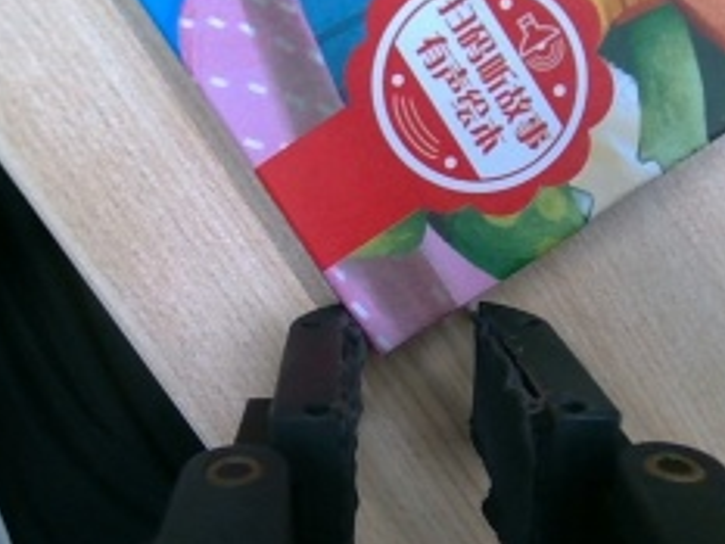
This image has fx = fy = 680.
Find a book. Give the pixel, then the depth in centimetres.
[449, 79], 10 cm
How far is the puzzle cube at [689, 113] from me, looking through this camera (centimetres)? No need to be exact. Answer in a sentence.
I'd need a view that shows the puzzle cube, and this one doesn't.
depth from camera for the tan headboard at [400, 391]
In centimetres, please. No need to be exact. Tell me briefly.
The camera can't see the tan headboard from here.
How far away from the viewer does pixel [583, 340] sit (centimetres)? No need to be exact. Tell me briefly.
The z-distance from the camera to pixel [583, 340] is 11 cm.
